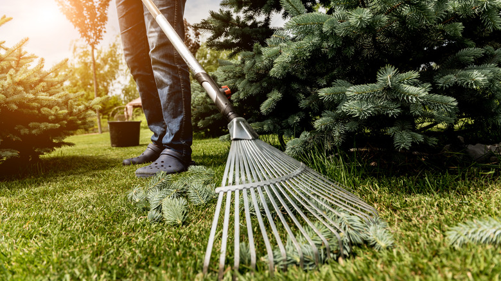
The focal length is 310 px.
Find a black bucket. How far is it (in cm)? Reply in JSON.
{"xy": [124, 133], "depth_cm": 296.9}
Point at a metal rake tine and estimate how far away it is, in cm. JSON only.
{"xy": [217, 215], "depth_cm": 73.6}
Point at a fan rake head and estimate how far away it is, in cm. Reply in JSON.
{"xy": [278, 210], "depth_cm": 77.0}
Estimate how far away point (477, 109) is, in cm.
111.0
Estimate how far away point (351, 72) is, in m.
1.189
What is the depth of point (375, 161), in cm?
119.2
